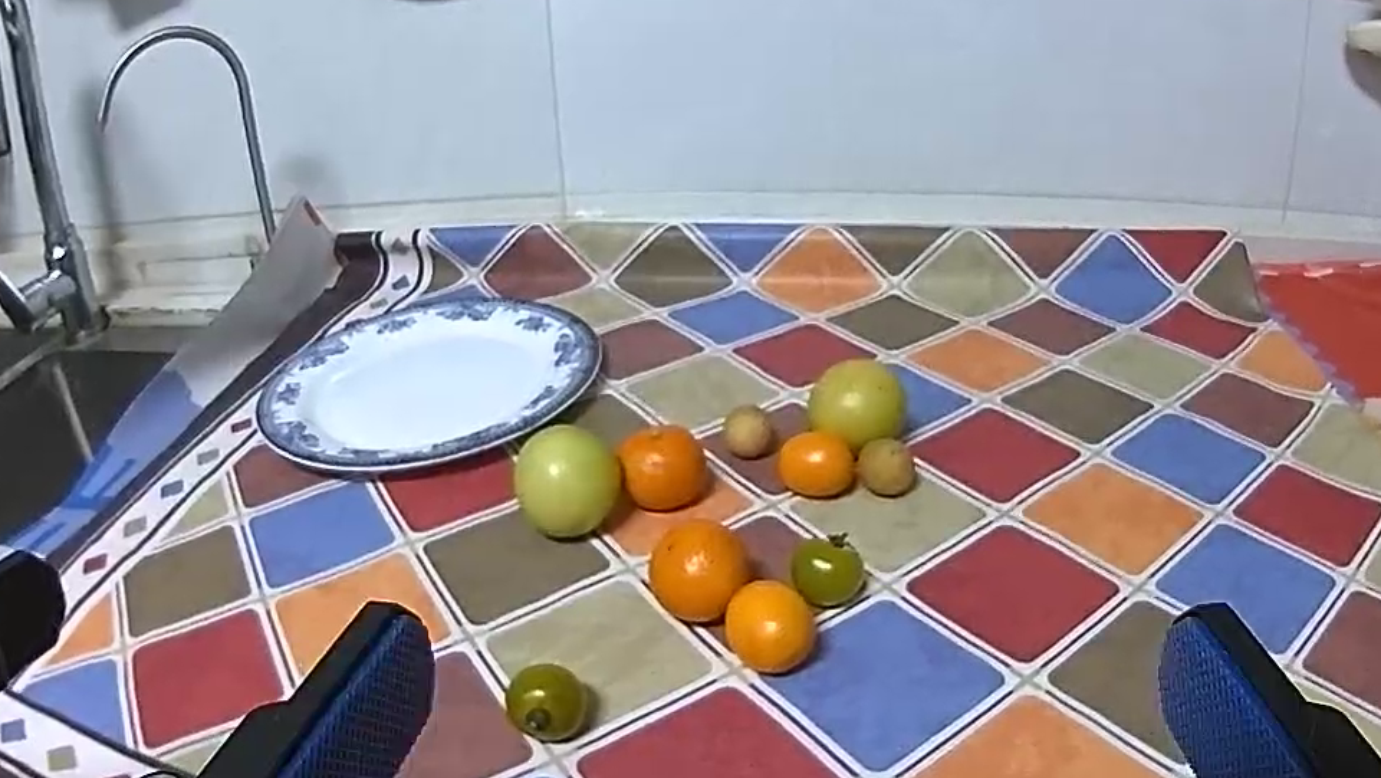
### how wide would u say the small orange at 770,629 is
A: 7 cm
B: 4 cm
B

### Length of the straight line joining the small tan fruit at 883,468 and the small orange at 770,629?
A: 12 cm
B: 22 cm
A

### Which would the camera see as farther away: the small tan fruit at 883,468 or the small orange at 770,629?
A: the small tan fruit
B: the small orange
A

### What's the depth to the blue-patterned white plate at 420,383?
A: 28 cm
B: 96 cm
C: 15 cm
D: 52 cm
D

